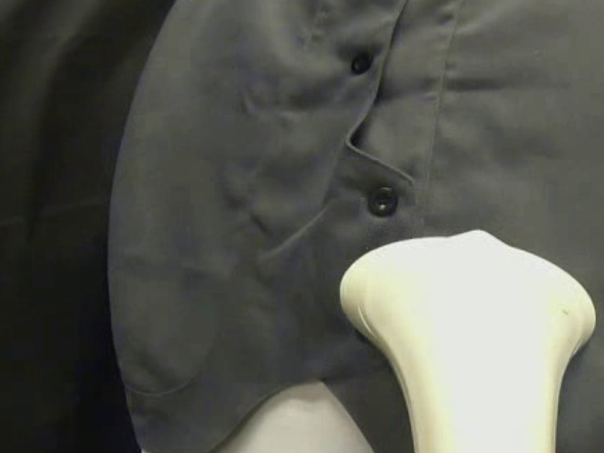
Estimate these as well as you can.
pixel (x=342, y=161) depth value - 25.2 cm
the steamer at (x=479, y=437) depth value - 10.0 cm
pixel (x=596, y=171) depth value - 18.4 cm
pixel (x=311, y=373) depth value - 26.2 cm
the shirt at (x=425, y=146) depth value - 23.1 cm
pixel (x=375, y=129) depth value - 24.8 cm
